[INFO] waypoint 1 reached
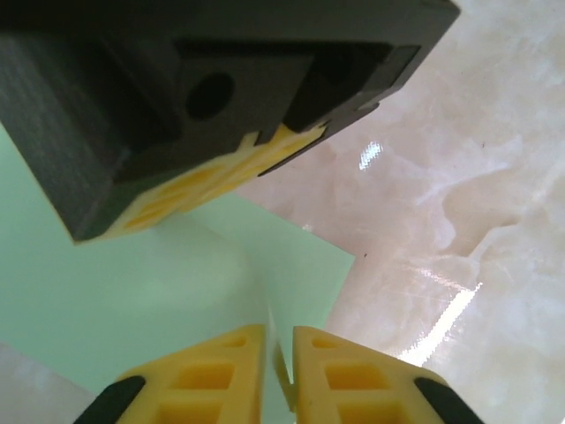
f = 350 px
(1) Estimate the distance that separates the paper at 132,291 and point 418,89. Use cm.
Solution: 15.4 centimeters
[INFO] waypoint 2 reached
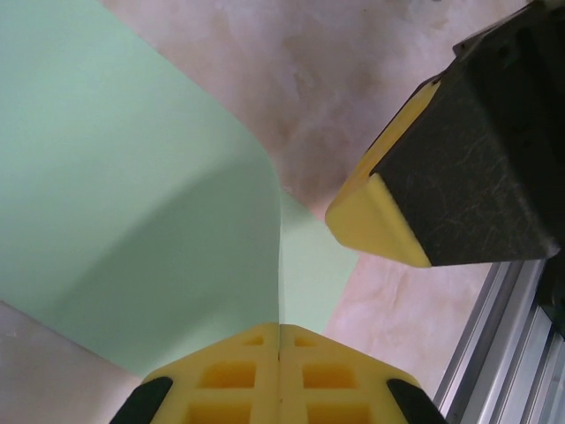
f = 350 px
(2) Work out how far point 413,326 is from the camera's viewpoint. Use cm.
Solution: 19.5 centimeters
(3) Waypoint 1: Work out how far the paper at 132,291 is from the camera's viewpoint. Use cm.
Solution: 14.4 centimeters
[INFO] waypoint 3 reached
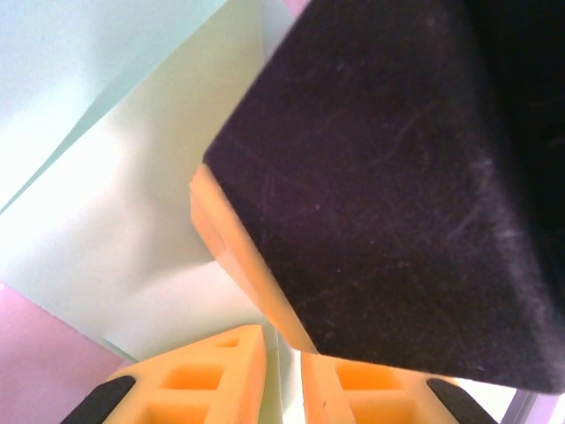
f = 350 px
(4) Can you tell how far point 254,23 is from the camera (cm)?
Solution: 9.2 centimeters
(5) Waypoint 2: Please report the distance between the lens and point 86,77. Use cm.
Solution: 12.9 centimeters
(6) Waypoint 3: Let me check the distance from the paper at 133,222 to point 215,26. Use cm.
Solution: 5.3 centimeters
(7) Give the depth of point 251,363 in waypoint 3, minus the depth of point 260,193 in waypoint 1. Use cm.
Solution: -7.6 centimeters
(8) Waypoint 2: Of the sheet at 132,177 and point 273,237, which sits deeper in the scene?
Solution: Point 273,237
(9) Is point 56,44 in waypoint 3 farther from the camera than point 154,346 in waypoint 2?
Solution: Nope
